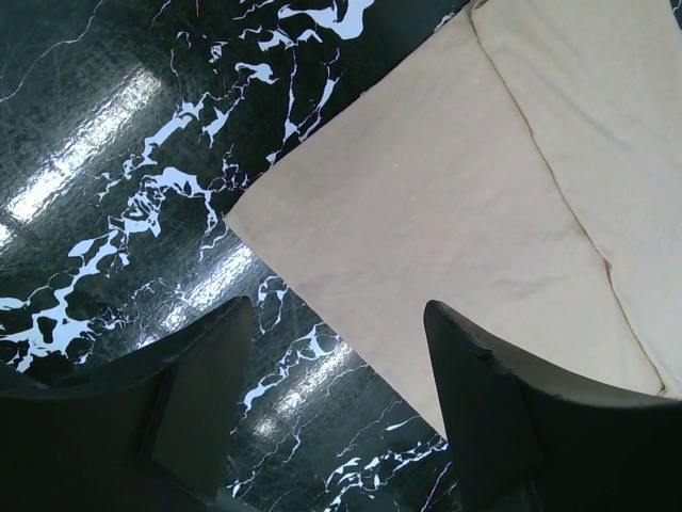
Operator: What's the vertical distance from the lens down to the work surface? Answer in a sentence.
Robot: It's 25.9 centimeters up.
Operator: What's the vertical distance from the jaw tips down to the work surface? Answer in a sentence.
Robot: The drop is 12.7 centimeters.
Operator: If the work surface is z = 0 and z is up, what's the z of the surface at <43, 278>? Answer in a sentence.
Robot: Its height is 0.0 centimeters.
